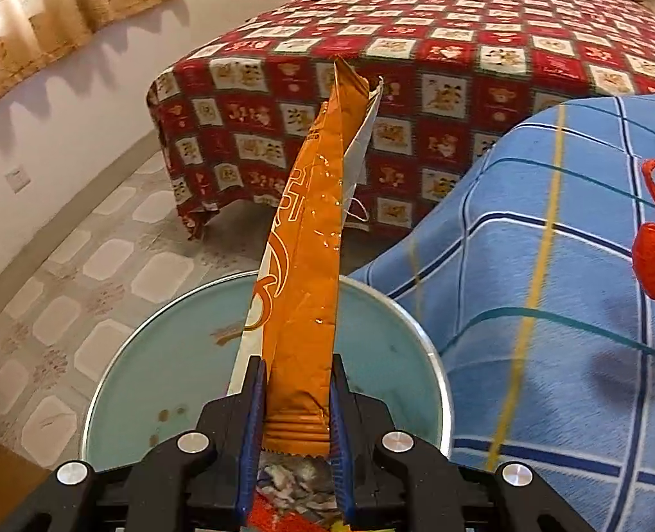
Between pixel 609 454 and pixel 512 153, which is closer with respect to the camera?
pixel 609 454

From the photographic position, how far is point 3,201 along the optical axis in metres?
1.113

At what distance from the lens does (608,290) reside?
0.657 ft

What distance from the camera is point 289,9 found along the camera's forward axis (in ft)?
3.351

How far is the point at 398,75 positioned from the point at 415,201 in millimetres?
275

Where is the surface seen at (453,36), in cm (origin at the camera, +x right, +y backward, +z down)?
(23.6, -60.7, -41.3)

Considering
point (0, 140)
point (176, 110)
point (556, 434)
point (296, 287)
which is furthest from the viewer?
point (0, 140)

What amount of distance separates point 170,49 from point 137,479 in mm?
2125

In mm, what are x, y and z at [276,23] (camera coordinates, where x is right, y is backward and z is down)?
(-118, -876, -625)

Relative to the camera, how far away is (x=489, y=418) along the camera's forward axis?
189mm

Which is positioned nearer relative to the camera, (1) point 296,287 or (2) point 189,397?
(1) point 296,287

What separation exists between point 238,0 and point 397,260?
2.375 m

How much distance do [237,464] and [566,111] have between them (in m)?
0.443

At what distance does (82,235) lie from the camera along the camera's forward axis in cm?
139.6

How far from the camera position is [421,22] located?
711 millimetres

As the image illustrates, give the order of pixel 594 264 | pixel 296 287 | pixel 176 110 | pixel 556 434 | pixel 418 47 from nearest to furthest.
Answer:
1. pixel 296 287
2. pixel 556 434
3. pixel 594 264
4. pixel 418 47
5. pixel 176 110

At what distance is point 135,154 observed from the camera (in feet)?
5.497

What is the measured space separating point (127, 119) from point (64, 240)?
640mm

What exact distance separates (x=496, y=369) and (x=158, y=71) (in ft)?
6.602

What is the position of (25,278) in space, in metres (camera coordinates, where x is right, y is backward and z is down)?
(-1.212, -1.259, 0.046)

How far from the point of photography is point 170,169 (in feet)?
3.285

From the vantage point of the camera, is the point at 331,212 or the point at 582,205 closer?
the point at 331,212

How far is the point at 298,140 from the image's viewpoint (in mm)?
808
